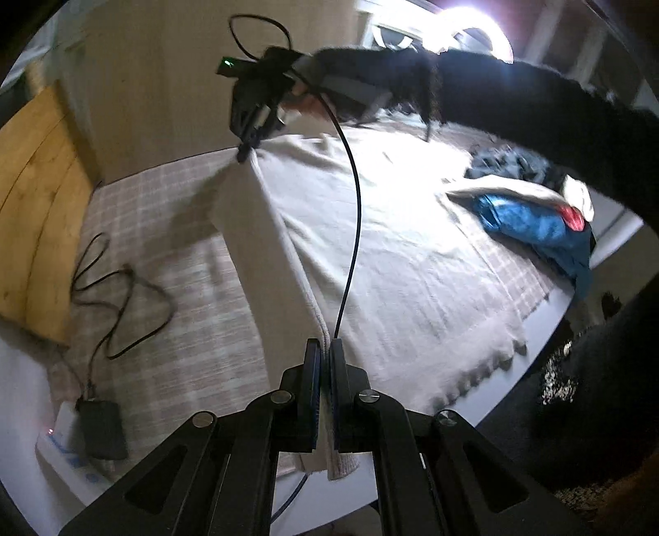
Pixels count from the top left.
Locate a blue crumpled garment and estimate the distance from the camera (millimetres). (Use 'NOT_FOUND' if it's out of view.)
(531,223), 425 mm

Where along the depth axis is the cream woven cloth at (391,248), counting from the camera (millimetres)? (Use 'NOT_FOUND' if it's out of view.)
about 365 mm

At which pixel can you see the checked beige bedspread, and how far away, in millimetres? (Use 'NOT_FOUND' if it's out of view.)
(198,330), 258 mm

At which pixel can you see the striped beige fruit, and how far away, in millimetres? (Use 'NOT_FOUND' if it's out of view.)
NOT_FOUND

